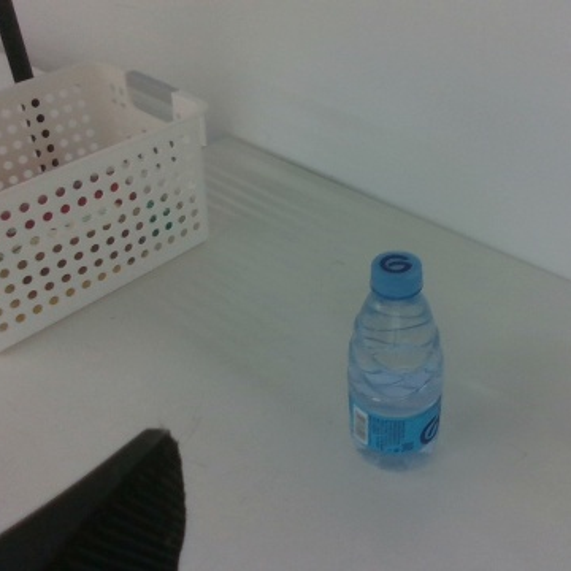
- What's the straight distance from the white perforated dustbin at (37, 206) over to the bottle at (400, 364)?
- The segment joining the white perforated dustbin and the bottle has a length of 311 millimeters.
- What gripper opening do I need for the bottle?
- The bottle is approximately 60 millimeters in width.
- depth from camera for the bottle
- The depth of the bottle is 454 millimeters.
